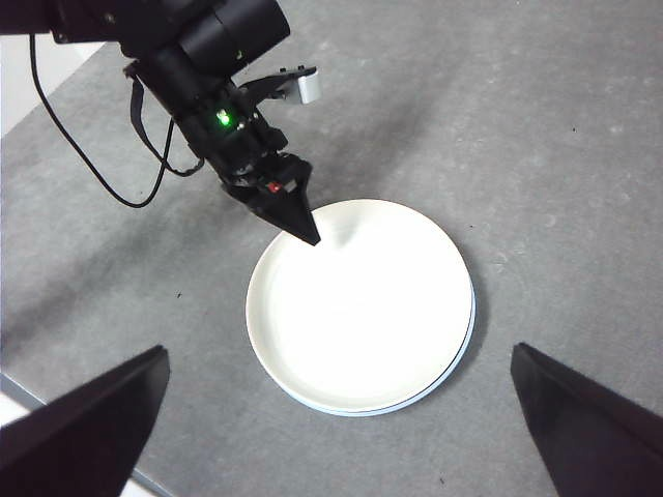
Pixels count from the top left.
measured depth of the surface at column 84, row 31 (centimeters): 30.5
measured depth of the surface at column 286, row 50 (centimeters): 70.8
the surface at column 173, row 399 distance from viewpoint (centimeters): 43.4
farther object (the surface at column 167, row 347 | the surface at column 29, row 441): surface at column 167, row 347
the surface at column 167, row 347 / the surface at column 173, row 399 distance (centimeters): 5.4
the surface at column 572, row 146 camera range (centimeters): 49.7
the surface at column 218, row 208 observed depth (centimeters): 55.2
